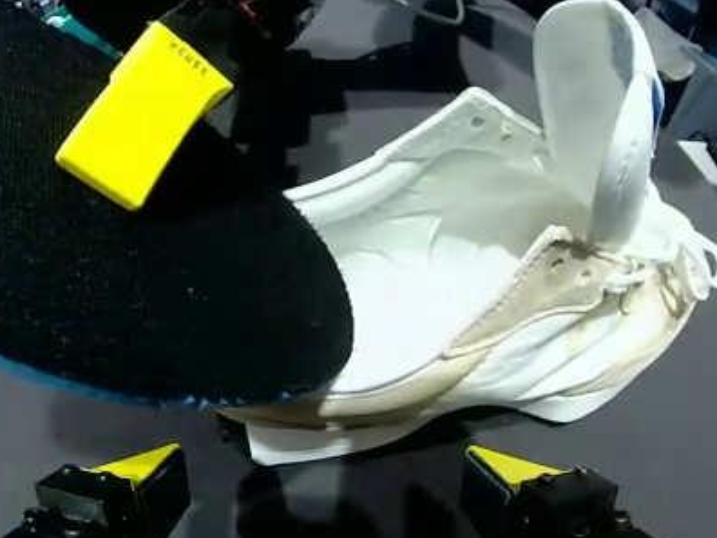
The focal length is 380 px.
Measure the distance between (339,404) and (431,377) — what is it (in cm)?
2.7

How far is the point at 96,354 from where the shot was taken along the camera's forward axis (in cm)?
4.6

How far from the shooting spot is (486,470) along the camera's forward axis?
88 mm

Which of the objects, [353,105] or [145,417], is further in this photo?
[353,105]

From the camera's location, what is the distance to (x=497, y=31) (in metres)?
0.424

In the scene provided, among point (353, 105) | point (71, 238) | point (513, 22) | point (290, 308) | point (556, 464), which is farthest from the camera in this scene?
point (513, 22)

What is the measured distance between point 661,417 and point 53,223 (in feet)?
0.897

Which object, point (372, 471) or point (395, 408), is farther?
point (372, 471)

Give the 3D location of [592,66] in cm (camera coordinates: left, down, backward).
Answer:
(-6.7, -6.1, -8.4)

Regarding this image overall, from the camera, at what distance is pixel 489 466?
88 mm

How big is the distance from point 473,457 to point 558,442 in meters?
0.100

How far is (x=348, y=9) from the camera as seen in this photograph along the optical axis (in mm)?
468

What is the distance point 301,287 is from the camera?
0.327 feet

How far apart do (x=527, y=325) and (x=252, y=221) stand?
8.1 cm

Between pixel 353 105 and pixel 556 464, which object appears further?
pixel 353 105

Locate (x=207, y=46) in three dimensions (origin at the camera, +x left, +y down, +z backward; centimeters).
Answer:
(3.7, -5.8, -8.0)

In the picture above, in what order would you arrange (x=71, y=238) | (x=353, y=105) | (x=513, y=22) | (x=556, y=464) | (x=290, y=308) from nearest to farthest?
(x=71, y=238), (x=290, y=308), (x=556, y=464), (x=353, y=105), (x=513, y=22)

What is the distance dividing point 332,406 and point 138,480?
0.187 feet

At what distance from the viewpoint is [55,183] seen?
0.052 metres

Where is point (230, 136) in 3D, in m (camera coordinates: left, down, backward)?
(0.106, -0.115, -0.300)

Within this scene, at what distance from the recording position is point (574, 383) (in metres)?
0.134

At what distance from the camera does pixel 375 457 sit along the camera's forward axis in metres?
0.164

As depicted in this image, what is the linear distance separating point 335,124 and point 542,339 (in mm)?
249
